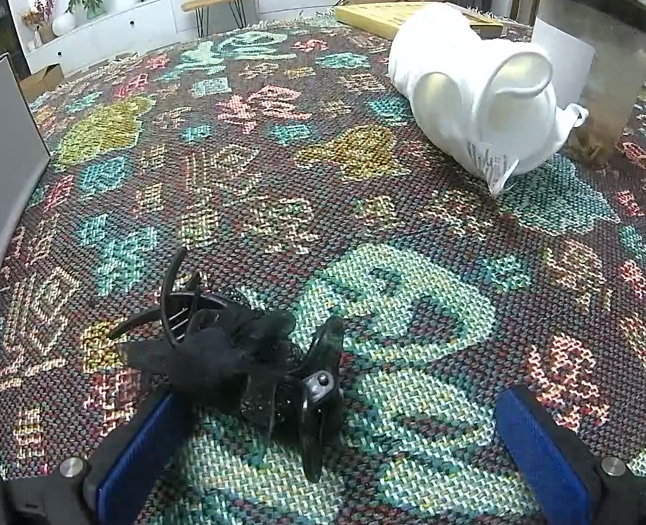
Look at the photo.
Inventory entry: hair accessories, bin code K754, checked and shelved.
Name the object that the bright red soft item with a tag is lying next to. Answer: The soft item with a tag is white, not red, and it lies next to a clear container at the right.
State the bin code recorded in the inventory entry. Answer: The bin code recorded is K754.
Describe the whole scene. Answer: A black claw-style hair clip with gauzy trim lies on a dark woven fabric with multicoloured motifs, between two blue-padded gripper fingers. Farther back are a soft white item with a tag, a clear container and a flat yellow object. White furniture with vases and plants stands in the background.
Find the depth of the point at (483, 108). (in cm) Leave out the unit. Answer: 13.3
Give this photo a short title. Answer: Black hair clip on patterned fabric
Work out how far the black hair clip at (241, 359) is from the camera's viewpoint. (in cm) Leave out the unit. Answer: 9.4
